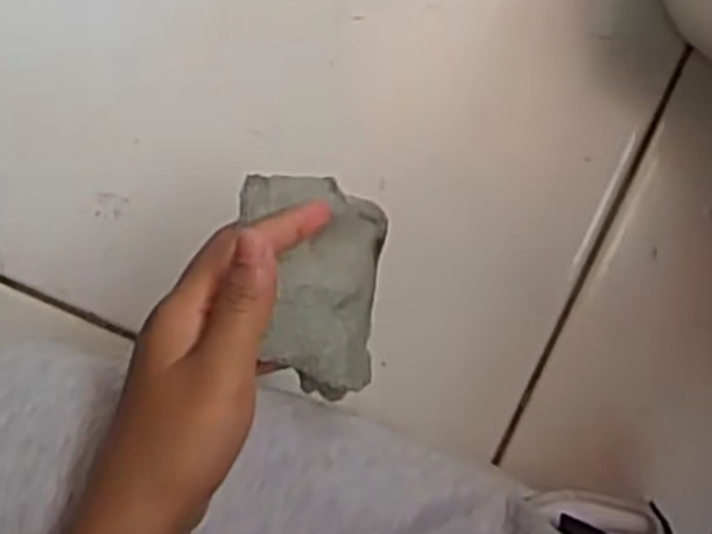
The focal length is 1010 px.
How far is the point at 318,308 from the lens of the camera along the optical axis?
405mm

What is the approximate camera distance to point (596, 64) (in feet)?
1.790

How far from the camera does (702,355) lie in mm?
560

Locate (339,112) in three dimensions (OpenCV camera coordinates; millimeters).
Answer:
(-9, -83, 547)

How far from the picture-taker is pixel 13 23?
540 mm

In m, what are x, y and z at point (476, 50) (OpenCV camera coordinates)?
(0.064, -0.116, 0.544)

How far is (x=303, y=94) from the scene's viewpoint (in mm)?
545

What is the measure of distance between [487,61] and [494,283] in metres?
0.120

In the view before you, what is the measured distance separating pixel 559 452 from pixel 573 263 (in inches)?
4.10

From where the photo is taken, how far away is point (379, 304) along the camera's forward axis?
1.819 feet

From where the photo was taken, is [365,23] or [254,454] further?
[365,23]

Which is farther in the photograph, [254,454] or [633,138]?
[633,138]

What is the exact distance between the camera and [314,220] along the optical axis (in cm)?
40.6

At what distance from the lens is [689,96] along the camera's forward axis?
55.0cm

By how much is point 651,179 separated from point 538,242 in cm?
6.9

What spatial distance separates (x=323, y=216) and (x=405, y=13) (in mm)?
179

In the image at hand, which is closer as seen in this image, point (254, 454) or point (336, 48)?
point (254, 454)

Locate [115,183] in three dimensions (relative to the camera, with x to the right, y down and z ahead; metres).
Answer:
(-0.131, -0.046, 0.548)

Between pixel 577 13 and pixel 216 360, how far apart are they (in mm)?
306

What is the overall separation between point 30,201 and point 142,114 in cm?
7.8

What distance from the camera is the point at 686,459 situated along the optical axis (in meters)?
0.563
